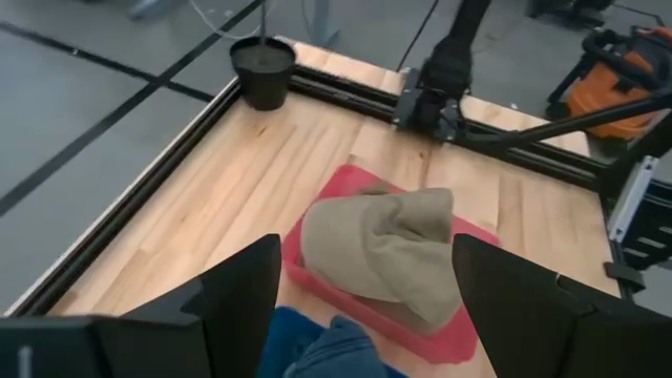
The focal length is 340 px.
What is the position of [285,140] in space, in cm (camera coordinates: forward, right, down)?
(62.9, -9.9, -9.6)

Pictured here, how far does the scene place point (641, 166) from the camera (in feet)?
1.88

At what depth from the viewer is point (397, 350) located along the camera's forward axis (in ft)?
1.37

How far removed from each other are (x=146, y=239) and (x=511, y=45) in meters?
3.24

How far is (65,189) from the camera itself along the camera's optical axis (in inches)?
57.44

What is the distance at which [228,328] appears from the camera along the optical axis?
0.07m

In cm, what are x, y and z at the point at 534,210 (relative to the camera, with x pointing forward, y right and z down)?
(60.3, 35.0, 3.3)

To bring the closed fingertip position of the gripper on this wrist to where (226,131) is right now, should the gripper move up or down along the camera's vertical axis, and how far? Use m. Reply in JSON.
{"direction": "up", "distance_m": 0.130}

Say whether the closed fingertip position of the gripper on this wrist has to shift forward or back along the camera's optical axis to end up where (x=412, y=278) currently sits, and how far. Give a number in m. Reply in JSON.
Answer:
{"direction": "forward", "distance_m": 0.274}

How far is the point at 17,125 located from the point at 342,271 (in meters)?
2.02

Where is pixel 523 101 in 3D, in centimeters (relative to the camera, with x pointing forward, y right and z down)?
(235.1, 128.6, -63.4)

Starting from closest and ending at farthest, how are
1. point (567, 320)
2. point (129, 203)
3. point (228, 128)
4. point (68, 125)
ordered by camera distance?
point (567, 320)
point (129, 203)
point (228, 128)
point (68, 125)

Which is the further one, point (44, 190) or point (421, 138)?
point (44, 190)

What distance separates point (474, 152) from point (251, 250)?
662 millimetres

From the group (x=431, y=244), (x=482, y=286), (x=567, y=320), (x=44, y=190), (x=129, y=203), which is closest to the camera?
(x=567, y=320)

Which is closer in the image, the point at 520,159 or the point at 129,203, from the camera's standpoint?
the point at 129,203

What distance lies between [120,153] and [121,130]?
16.2 cm

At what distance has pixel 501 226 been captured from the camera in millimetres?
571

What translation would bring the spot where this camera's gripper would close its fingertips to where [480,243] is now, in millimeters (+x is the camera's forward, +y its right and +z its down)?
(-15, 29, -5)

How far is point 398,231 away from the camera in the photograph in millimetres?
436

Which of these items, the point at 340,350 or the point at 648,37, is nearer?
the point at 340,350

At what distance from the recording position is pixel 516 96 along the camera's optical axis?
2.38 meters

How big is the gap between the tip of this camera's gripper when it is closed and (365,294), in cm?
30.8

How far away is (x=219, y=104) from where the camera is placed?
0.65 metres

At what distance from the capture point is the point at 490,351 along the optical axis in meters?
0.09

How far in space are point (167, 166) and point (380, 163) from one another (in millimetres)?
360

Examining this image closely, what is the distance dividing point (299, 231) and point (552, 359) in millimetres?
381
